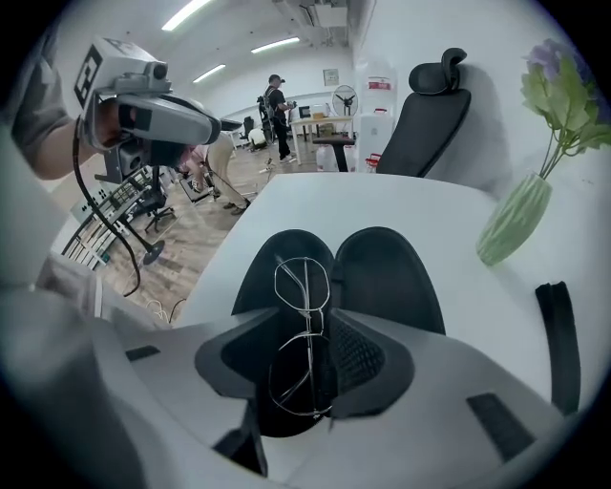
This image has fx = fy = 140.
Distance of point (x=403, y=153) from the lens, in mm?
About 492mm.
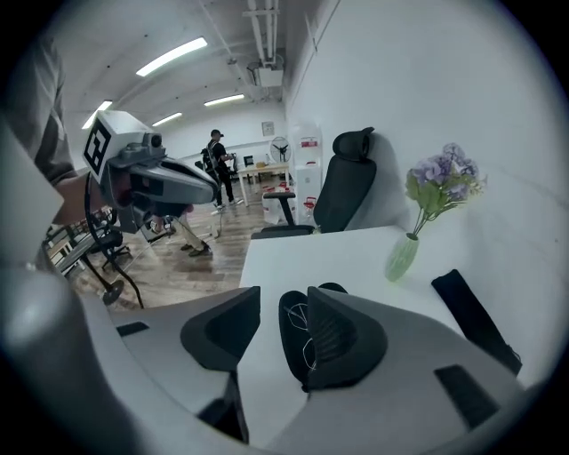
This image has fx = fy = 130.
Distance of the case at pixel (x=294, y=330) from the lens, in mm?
About 195mm.
